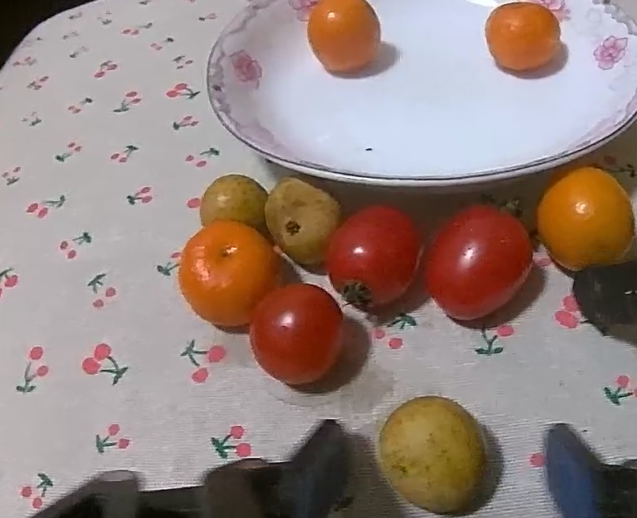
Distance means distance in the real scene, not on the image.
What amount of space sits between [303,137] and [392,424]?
13.0 centimetres

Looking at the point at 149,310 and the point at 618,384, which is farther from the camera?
the point at 149,310

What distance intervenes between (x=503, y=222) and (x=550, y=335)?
0.039m

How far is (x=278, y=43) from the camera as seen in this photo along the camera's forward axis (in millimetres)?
278

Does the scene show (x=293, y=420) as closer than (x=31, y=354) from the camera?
Yes

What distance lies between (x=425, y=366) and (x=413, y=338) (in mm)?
11

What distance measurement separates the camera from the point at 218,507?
0.090 meters

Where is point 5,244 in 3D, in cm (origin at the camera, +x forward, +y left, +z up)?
(24.4, 13.8, 0.8)

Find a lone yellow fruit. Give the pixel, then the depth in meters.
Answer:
(431,451), 0.143 meters

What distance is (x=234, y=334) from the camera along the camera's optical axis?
199mm

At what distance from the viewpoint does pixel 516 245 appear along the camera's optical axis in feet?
0.578

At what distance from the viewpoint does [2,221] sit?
0.832ft

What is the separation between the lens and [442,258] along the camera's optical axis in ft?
0.585

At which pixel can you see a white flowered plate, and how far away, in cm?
[435,145], 23.3 cm

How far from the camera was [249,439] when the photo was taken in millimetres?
175

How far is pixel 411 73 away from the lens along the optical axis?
268mm

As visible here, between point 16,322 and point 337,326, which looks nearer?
point 337,326

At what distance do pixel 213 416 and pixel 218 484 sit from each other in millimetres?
85

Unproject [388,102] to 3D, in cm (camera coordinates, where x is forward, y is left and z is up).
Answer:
(25.5, -2.8, 6.7)
